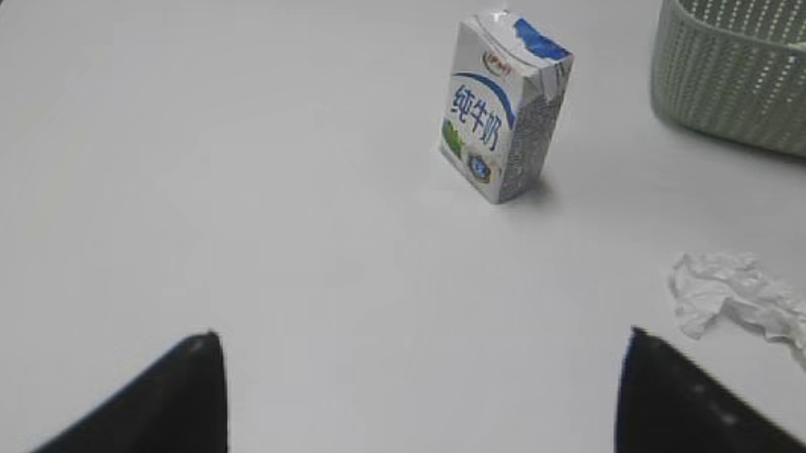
[request] What's the actual width across the milk carton near (511, 71)? Tell me briefly.
[reply] Somewhere near 6.8 centimeters.
[request] Along whichever side is longest, how long is the milk carton near (511, 71)? Tell me briefly.
[reply] 10.8 centimeters end to end.
